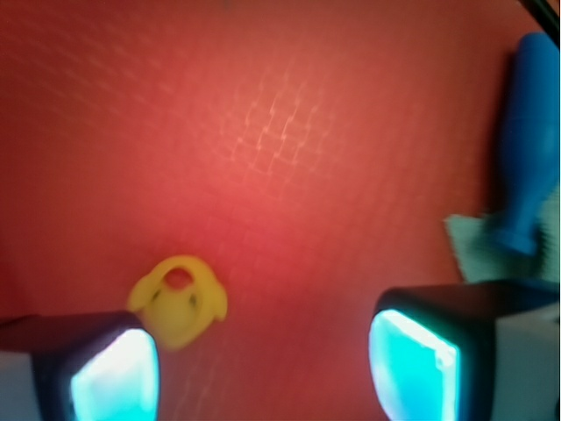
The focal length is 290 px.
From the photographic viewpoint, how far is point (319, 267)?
0.429 feet

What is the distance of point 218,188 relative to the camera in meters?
0.12

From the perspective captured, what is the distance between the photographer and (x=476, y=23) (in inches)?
5.09

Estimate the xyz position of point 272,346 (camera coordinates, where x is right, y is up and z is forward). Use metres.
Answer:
(0.003, -0.060, 0.131)

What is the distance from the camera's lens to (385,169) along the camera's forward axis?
13.1 cm

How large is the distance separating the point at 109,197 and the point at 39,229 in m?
0.03

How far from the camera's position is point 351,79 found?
0.417ft

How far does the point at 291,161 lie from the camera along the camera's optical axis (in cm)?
12.7

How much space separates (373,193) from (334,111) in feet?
0.13

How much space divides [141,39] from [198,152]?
0.178ft

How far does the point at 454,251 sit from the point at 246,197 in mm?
103

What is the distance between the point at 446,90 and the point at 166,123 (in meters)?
0.13

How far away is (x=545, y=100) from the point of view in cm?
11.3

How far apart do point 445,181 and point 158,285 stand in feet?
0.45

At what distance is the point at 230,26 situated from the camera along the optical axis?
0.398 ft

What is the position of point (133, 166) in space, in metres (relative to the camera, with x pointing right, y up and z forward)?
(-0.056, 0.020, 0.120)

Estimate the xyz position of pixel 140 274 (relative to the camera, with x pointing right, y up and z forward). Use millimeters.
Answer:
(-54, -26, 123)

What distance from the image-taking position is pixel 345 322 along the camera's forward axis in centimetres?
13.4
